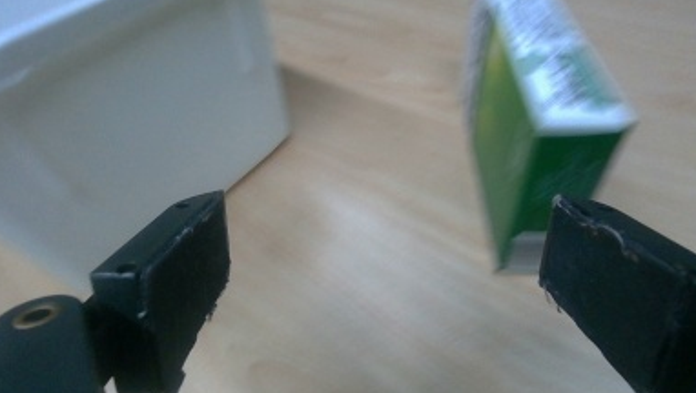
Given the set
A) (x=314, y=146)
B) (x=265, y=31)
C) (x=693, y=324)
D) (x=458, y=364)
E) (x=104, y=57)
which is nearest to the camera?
(x=693, y=324)

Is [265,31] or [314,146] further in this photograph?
[314,146]

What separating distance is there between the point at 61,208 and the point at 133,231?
39 mm

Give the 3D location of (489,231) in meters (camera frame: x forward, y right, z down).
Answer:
(0.206, 0.074, 0.019)

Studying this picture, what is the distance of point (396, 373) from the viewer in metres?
0.171

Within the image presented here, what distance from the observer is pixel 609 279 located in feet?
0.244

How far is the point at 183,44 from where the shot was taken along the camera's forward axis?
17.4cm

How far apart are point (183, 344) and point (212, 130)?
156 mm

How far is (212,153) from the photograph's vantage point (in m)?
0.218

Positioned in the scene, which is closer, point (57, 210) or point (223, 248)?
point (223, 248)

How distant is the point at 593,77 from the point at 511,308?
0.345 ft

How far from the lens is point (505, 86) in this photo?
165 millimetres

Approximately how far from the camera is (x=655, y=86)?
0.280 m

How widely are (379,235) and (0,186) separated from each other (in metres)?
0.165

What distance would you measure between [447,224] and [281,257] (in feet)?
0.303

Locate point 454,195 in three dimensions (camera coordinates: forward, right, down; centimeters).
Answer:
(23.1, 6.2, -0.1)

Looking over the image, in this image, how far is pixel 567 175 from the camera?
0.143 meters

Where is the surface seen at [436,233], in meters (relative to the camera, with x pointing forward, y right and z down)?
(0.215, 0.048, 0.020)

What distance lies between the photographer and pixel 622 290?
72 millimetres

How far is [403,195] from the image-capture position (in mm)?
234

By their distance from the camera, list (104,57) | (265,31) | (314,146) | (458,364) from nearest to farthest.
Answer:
(104,57) → (458,364) → (265,31) → (314,146)

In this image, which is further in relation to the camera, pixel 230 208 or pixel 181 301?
pixel 230 208

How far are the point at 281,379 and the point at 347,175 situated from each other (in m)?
0.124
